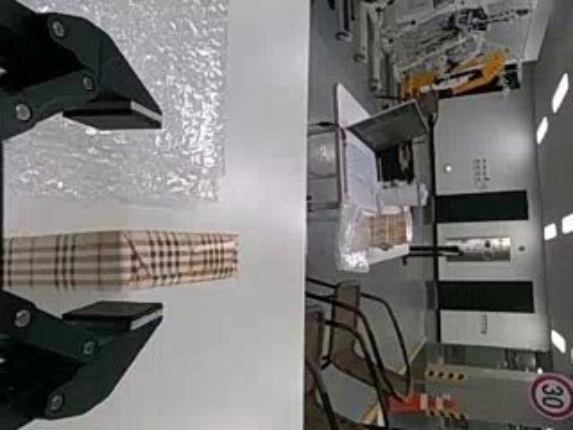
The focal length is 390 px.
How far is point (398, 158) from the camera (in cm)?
171.6
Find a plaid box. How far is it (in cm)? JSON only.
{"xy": [102, 260], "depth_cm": 19.2}
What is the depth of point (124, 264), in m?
0.19
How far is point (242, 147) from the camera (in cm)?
50.9
